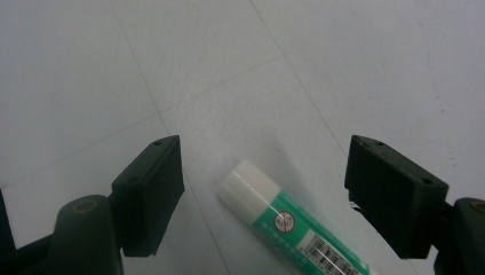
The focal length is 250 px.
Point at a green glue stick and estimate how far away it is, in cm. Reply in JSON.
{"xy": [253, 196], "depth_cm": 13.0}
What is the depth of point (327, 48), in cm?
17.6
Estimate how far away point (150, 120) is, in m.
0.168
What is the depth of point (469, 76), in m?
0.169
